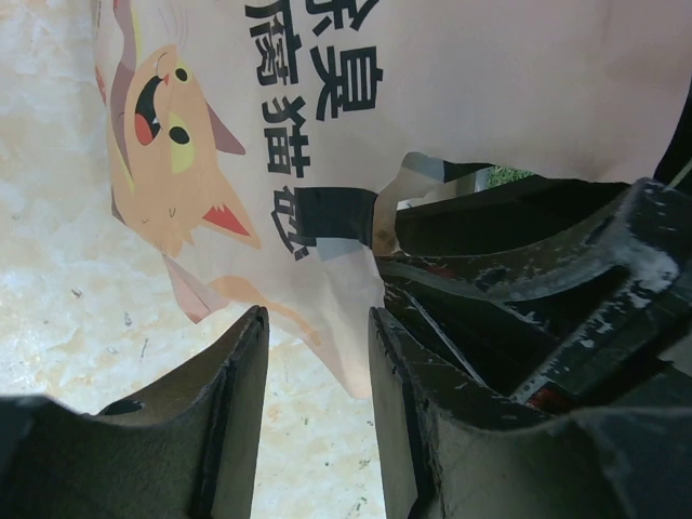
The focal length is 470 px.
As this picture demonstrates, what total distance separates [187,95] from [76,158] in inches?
6.31

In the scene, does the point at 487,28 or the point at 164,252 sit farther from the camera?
the point at 164,252

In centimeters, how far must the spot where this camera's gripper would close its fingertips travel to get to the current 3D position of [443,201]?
6.7

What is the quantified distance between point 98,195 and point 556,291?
0.30 m

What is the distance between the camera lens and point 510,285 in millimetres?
115

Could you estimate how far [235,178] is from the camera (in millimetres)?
183

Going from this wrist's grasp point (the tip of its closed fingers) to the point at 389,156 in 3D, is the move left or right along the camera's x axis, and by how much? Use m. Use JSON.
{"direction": "right", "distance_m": 0.022}

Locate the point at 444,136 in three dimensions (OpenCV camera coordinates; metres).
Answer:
(0.028, -0.035, 0.137)

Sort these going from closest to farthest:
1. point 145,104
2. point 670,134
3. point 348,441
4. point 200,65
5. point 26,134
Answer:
point 670,134 < point 200,65 < point 145,104 < point 26,134 < point 348,441

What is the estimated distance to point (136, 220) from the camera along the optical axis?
9.32 inches

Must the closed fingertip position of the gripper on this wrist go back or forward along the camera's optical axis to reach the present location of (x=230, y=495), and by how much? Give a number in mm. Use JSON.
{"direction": "back", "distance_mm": 64}

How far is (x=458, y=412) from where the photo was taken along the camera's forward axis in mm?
71

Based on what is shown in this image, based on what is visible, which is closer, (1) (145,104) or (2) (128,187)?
(1) (145,104)

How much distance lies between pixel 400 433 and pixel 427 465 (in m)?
0.02

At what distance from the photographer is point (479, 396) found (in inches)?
3.22

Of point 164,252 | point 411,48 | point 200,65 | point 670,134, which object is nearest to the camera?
point 670,134

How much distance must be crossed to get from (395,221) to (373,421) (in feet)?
0.85

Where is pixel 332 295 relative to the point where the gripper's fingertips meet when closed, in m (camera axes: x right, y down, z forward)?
(0.004, -0.006, 0.027)

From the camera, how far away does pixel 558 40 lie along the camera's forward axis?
119 millimetres

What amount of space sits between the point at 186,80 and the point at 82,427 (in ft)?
0.57

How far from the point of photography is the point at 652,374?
0.09 meters

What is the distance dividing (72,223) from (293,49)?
232mm

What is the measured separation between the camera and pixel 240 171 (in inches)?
7.10

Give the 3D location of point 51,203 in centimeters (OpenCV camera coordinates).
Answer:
(-19.6, -3.7, 29.8)

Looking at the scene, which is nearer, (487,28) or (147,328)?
(487,28)

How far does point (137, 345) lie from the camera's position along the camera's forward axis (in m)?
0.33

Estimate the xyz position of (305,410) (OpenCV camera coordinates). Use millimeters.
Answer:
(-33, 120, 370)
